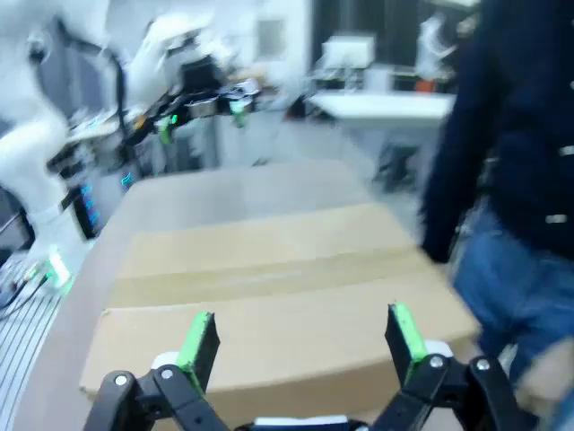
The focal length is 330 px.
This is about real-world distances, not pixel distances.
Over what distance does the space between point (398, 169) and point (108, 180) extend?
7.075 ft

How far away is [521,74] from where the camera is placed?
290 mm

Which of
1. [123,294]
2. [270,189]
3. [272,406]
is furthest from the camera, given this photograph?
[270,189]

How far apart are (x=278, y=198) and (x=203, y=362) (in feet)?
2.149

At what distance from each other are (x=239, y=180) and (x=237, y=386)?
2.399 ft

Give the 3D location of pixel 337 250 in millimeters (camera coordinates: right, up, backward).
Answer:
(66, -29, -387)

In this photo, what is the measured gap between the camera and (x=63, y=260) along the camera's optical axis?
67.5 cm

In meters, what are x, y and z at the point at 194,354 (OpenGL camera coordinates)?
(-0.031, -0.046, -0.108)

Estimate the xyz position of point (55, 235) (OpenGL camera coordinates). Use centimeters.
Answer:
(-54.2, -2.4, -65.2)

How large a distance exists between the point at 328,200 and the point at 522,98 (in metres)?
0.470

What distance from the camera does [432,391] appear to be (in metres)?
0.080

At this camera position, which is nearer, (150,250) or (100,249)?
(150,250)

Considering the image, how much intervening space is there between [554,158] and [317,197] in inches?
20.04

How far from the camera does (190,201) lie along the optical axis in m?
0.805

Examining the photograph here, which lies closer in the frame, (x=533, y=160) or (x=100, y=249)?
(x=533, y=160)

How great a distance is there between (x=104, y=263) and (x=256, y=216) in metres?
0.328

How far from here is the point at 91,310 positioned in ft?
1.490

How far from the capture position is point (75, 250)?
0.708 metres

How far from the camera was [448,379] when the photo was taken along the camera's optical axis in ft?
0.289

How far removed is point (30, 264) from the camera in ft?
2.137

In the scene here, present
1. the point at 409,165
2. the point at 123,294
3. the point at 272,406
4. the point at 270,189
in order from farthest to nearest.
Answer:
the point at 409,165 → the point at 270,189 → the point at 123,294 → the point at 272,406

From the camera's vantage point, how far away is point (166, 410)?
3.62 inches
